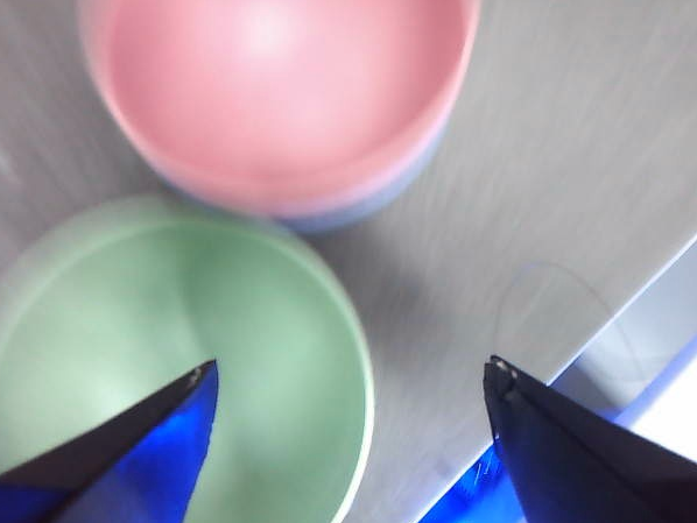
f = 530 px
Relative to pixel (x=65, y=421), pixel (x=319, y=248) is further back by 5.4 cm.
Pixel (x=62, y=58) sits 31.1 cm from the camera.
The camera is separated from pixel (x=650, y=261) by 28.6 cm.
Checking pixel (x=426, y=482) against pixel (x=572, y=42), the farther from the camera turns out to be pixel (x=572, y=42).
The camera's distance to pixel (x=41, y=142) comes out to 30.0 cm.
